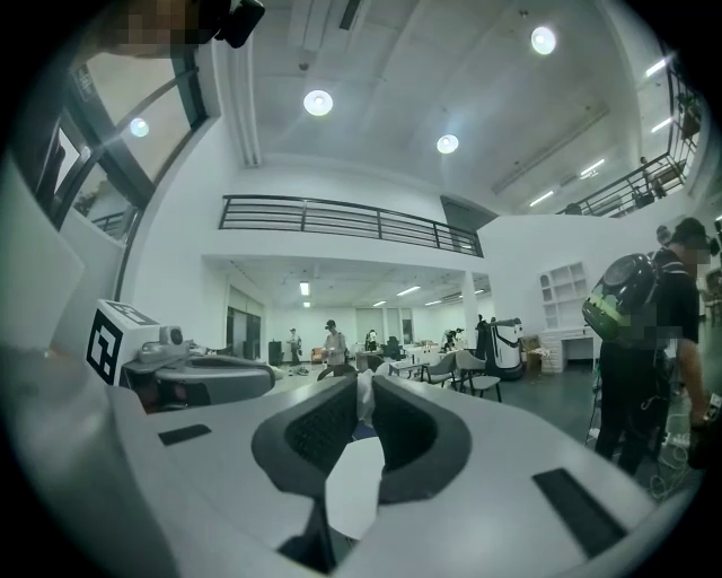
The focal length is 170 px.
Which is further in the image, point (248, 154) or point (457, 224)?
point (457, 224)

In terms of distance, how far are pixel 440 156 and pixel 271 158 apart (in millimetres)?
5661

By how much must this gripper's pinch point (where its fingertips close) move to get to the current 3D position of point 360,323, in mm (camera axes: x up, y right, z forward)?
(-1503, -156, 7906)

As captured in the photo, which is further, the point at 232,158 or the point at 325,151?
the point at 325,151

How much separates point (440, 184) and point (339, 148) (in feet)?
12.555

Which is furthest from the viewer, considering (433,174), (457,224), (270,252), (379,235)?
(457,224)

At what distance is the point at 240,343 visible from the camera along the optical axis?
5.211 meters

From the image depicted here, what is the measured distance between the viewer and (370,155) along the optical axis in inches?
182.83

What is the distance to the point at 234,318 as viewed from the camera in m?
4.822

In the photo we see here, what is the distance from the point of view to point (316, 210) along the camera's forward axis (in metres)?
3.883

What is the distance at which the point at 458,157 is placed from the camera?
198.16 inches

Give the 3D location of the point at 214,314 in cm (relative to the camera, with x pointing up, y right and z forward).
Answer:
(-56.8, -354.9, 332.0)

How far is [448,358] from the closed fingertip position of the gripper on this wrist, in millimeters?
2766

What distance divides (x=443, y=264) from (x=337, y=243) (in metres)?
2.891

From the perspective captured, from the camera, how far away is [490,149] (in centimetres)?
446.5

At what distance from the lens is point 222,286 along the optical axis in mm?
3738

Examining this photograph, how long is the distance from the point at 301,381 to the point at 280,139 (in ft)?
24.894

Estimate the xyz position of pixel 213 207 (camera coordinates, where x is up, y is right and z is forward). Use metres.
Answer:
(1.875, -3.371, 2.902)

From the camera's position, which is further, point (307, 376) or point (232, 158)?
point (307, 376)

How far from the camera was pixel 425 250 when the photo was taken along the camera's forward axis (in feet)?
14.118

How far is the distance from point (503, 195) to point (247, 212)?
1070.1 cm

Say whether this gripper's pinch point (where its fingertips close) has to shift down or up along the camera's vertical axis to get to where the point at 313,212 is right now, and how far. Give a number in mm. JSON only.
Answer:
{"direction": "up", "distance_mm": 1935}

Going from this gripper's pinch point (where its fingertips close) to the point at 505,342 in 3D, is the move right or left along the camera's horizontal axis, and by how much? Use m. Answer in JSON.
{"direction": "right", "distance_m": 3.137}

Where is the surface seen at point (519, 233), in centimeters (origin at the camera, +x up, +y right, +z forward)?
(167.3, 452.7, 384.6)

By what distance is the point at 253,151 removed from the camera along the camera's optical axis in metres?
3.402

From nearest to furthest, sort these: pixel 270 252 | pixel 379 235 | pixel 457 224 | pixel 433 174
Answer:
pixel 270 252, pixel 379 235, pixel 433 174, pixel 457 224

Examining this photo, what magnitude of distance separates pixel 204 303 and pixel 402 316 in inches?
301.33
